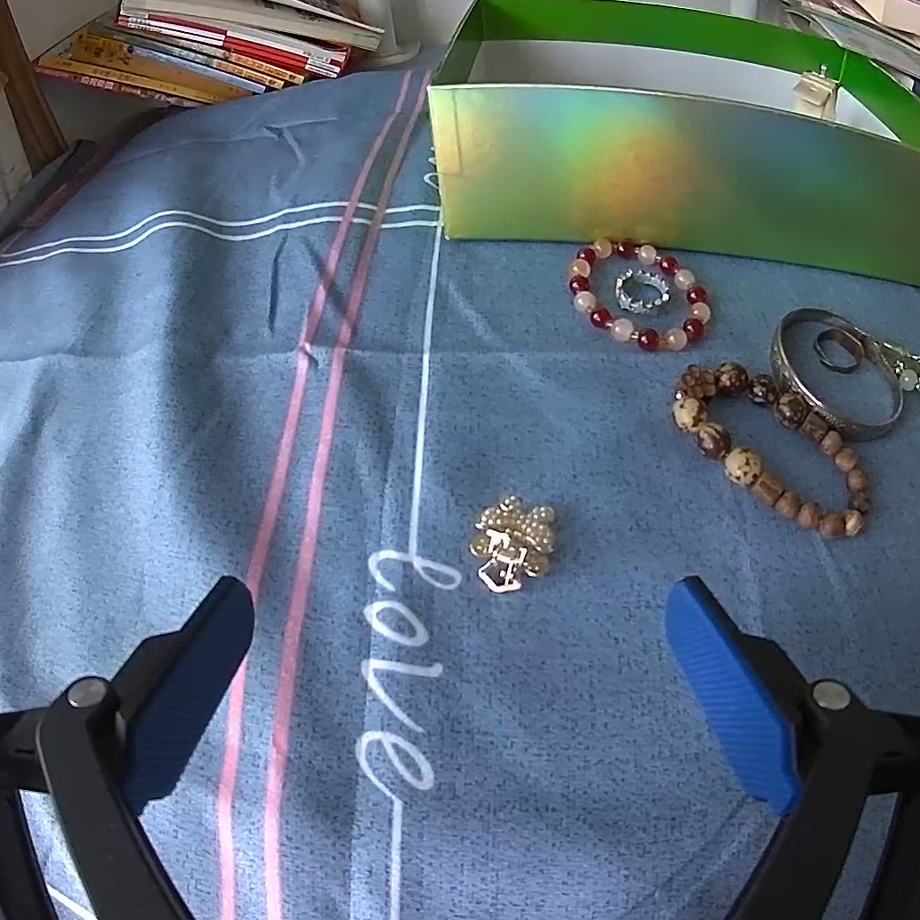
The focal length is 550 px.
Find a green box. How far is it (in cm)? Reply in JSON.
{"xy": [534, 159], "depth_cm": 18.8}
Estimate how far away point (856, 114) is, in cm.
25.7
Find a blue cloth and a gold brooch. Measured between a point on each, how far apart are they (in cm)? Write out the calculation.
Blue cloth: at (513, 827), depth ≈ 10.3 cm
Gold brooch: at (513, 541), depth ≈ 13.6 cm
Gap across the image ≈ 6.5 cm
Depth gap = 13.6 - 10.3 = 3.3 cm
Straight-line distance = √(gap across the image² + depth gap²) = √(6.5² + 3.3²) = 7.3 cm
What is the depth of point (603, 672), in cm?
12.4
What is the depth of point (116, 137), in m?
0.397
